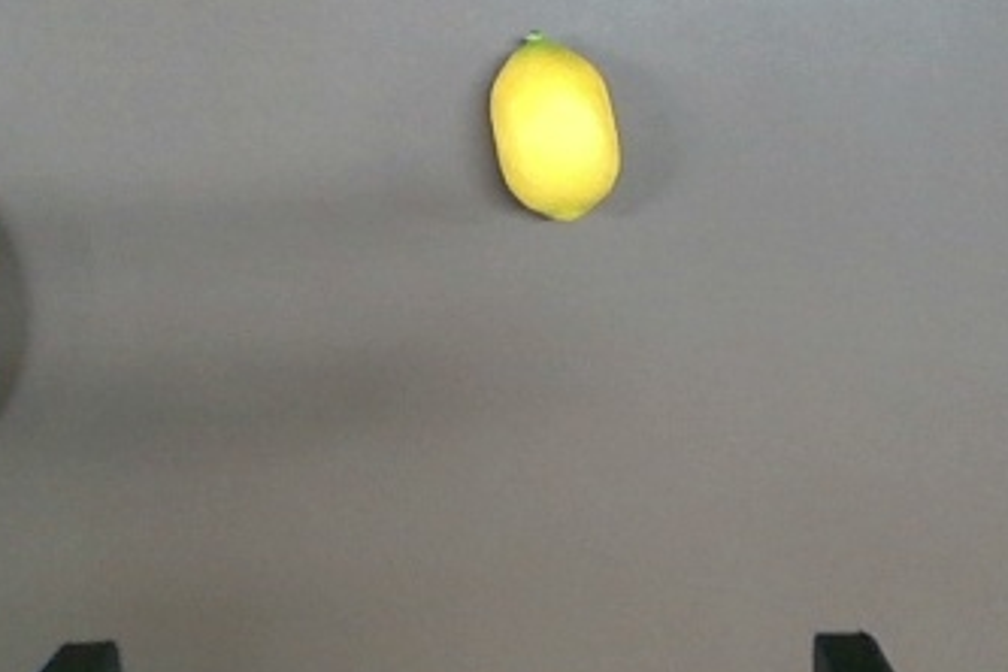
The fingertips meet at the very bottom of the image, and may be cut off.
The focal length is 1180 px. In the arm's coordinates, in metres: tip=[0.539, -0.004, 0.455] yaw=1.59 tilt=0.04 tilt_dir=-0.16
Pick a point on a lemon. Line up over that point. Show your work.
Lemon: at (552, 113)
Going straight down, the gripper lands at: (524, 214)
Error right in the image ≈ 0.015 m
Error up in the image ≈ 0.052 m
Image right, in the arm's axes = (cos(yaw), sin(yaw)) = (cos(1.59), sin(1.59)) = (-0.019, 1.000)
Image up, in the arm's axes = (-sin(yaw), cos(yaw)) = (-1.000, -0.019)
Move = error right * image right + error up * image up = 0.015 * (-0.019, 1.000) + 0.052 * (-1.000, -0.019) = (-0.052, 0.014) m
Target = tip + move = (0.539, -0.004) + (-0.052, 0.014) = (0.487, 0.010) m
Distance to move = sqrt((-0.052)^2 + 0.014^2) = 0.054 m
Lined up before moving (within 0.02 m)? 0.054 >= 0.02, so no
